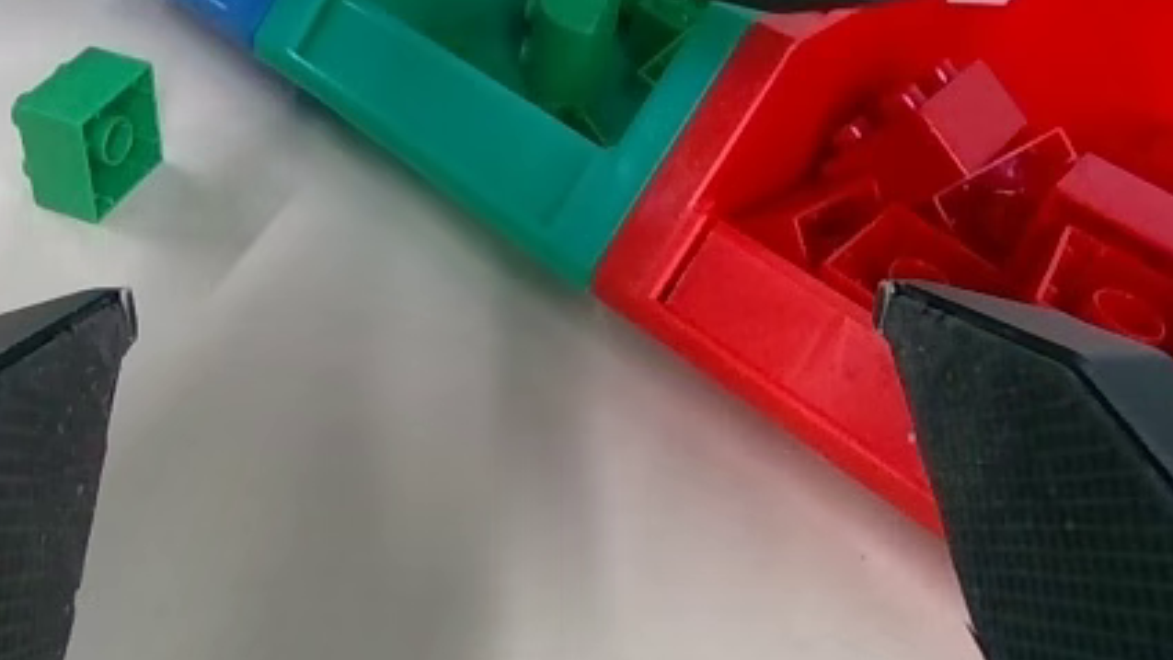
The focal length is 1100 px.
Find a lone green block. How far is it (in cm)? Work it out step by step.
Location: (84, 133)
Endpoints: (75, 57), (107, 211)
Apparent span = sqrt((107 - 75)^2 + (211 - 57)^2) = 157 px
True span ≈ 4.0 cm
Distance = focal length * true span / apparent span = 1100 * 4.0 / 157 = 28.0 cm
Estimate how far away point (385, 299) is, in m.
0.270
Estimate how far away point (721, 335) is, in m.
0.229
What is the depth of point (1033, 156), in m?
0.249
